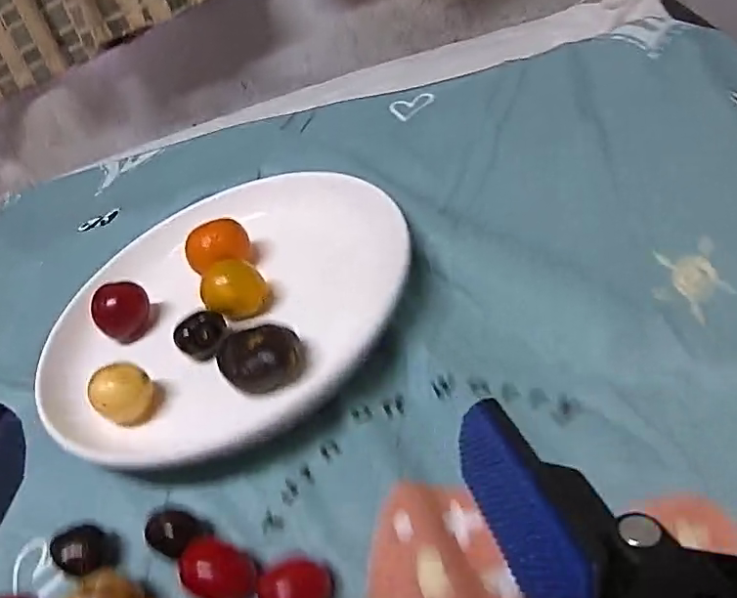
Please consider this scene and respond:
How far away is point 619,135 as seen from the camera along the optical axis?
1.224ft

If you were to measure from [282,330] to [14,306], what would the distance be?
1.114 ft

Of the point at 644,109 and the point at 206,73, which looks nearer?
the point at 644,109

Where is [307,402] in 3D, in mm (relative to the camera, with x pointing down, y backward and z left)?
(48, -276, 27)

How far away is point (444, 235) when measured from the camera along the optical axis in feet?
1.209

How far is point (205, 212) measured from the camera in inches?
18.14

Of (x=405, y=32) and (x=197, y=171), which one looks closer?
(x=197, y=171)

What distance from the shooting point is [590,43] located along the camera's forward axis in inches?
18.75

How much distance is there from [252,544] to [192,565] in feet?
0.111

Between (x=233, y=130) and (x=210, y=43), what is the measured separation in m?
0.555

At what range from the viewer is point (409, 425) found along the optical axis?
28.2cm

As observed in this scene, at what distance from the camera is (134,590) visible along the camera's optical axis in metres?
0.230

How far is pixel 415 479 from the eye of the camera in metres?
0.258

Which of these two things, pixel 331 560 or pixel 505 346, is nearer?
pixel 331 560

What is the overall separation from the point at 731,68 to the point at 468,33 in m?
0.730

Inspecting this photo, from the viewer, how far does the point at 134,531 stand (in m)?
0.281

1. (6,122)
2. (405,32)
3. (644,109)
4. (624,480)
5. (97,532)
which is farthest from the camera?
(6,122)

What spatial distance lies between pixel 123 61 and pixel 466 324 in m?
1.061

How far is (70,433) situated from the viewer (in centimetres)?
31.3

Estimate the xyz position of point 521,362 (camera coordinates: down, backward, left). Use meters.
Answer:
(0.031, -0.284, -0.075)

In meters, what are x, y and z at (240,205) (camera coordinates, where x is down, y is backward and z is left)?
(-0.073, -0.456, 0.099)

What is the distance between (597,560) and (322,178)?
0.383m

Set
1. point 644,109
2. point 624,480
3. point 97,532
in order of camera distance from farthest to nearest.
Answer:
1. point 644,109
2. point 97,532
3. point 624,480
